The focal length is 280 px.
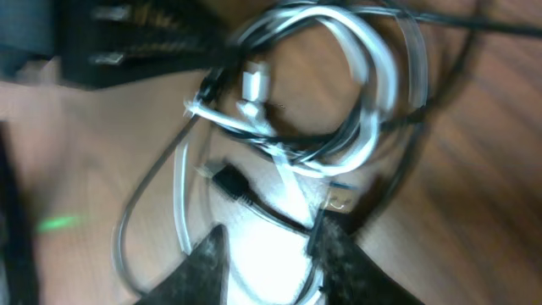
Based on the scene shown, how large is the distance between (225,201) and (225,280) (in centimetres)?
5.2

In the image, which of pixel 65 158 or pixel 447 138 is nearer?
pixel 447 138

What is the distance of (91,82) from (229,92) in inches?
3.29

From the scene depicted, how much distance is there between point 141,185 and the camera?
23.6cm

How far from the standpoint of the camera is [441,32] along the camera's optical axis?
0.124m

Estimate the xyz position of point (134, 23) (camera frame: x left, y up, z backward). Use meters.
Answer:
(0.062, 0.059, -0.126)

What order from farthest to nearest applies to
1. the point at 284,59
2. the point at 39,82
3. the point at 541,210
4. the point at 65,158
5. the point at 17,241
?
1. the point at 39,82
2. the point at 17,241
3. the point at 65,158
4. the point at 284,59
5. the point at 541,210

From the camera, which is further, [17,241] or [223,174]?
[17,241]

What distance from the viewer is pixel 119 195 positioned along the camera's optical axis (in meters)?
0.253

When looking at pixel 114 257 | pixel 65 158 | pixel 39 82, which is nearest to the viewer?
pixel 114 257

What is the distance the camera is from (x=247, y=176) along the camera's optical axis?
0.580ft

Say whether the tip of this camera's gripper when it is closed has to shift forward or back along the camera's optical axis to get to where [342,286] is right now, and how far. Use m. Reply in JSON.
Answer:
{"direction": "back", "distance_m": 0.030}

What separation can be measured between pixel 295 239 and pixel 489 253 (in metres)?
0.088

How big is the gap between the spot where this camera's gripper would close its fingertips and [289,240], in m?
0.066

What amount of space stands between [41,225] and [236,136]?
1.062ft

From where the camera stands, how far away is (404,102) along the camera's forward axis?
13.1 cm

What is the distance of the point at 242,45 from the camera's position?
177mm

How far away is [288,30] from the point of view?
0.164 m

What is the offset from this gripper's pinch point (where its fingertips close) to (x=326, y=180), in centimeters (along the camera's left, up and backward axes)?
(-3.1, 1.9, -5.4)

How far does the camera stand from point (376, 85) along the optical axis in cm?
13.8

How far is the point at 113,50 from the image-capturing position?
0.419 feet

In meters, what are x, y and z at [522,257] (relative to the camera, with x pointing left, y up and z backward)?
(-0.097, -0.041, -0.105)

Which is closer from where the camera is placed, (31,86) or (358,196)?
(358,196)

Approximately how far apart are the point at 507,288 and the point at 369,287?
0.087 metres

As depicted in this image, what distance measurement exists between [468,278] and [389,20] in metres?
0.123

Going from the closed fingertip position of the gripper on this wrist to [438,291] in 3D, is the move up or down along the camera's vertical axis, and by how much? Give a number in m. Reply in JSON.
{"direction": "down", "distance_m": 0.026}

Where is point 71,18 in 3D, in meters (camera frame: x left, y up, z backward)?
(0.082, 0.056, -0.114)
